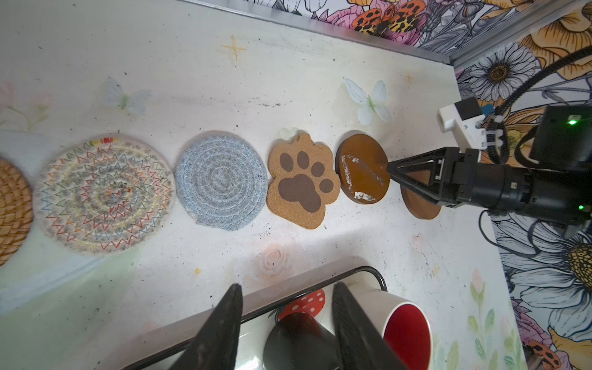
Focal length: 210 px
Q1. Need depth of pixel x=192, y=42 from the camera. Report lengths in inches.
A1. 10.3 inches

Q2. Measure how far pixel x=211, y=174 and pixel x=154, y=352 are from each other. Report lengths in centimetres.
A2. 16.9 centimetres

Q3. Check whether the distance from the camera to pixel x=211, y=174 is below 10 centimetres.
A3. Nope

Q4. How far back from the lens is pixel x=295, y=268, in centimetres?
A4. 27.2 centimetres

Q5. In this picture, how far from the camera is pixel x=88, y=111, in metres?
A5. 0.206 metres

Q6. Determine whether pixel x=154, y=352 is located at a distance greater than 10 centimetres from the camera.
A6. Yep

